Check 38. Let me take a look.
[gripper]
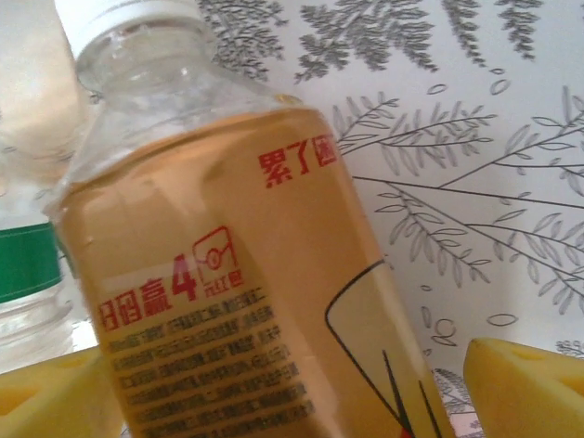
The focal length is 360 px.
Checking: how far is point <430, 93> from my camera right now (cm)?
10.4 cm

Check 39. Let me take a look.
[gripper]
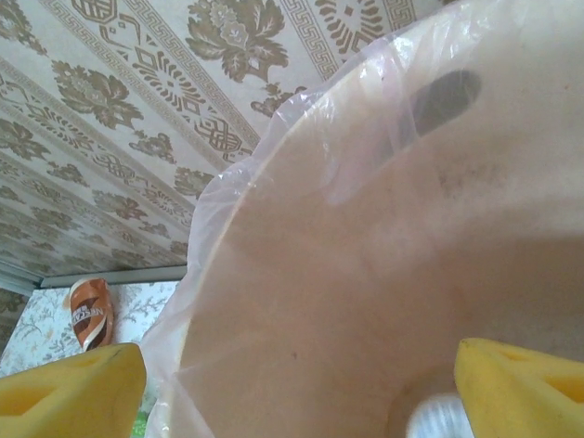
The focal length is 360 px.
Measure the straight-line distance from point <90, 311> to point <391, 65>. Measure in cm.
58.2 cm

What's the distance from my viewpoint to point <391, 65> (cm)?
14.2 cm

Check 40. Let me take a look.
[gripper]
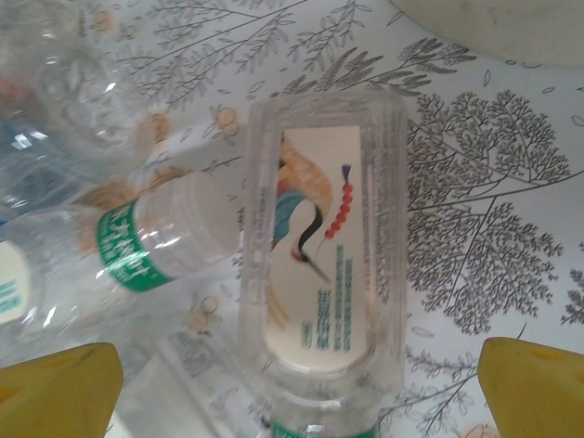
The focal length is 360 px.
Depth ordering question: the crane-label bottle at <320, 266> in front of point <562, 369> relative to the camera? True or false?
false

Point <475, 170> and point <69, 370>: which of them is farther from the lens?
point <475, 170>

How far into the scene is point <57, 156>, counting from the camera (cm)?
14.4 cm

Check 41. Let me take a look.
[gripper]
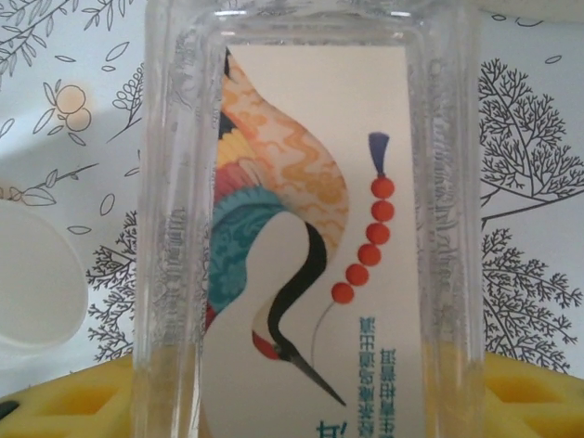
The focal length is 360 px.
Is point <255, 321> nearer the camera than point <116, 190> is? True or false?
true

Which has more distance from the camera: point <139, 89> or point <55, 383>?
point <139, 89>

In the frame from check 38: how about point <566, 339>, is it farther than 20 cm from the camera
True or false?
false

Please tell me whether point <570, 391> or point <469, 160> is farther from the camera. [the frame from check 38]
point <469, 160>

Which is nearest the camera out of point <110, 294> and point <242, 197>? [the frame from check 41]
point <242, 197>

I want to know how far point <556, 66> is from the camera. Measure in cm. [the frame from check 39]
13.1 cm

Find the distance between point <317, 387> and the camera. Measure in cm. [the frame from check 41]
6.1 cm

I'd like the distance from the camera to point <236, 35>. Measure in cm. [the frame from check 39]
22.8 cm

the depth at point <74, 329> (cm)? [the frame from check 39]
55.2 cm

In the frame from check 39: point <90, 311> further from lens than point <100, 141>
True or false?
true

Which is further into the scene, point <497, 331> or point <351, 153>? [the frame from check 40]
point <497, 331>

